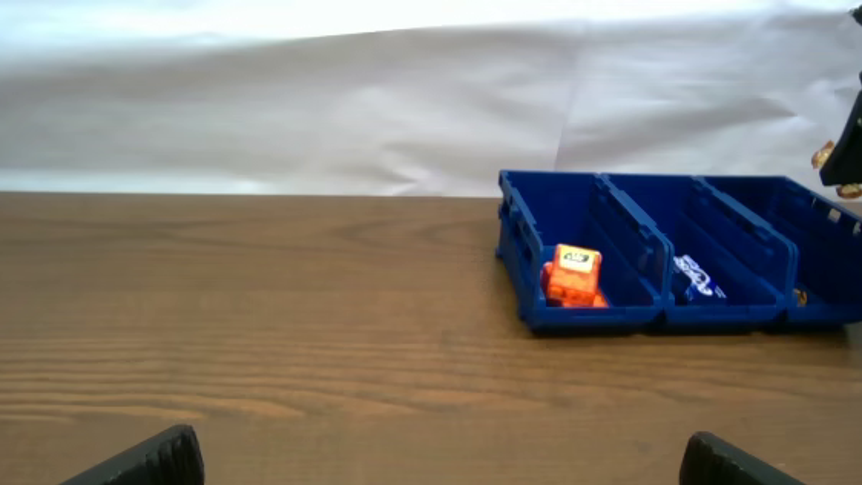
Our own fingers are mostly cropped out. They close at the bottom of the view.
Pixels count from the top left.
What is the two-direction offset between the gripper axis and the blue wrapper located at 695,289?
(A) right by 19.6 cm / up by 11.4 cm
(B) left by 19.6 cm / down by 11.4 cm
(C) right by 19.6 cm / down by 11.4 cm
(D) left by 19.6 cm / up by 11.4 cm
(C)
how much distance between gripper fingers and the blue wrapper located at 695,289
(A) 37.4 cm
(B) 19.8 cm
(A)
